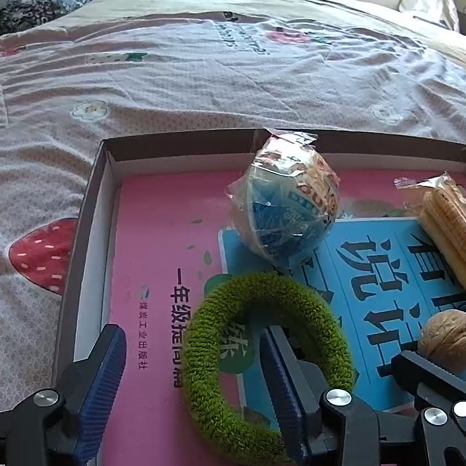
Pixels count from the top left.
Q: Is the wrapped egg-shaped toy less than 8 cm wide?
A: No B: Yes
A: B
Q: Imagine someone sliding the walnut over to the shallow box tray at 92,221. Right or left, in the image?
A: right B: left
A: B
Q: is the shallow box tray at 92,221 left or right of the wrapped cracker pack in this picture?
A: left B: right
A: A
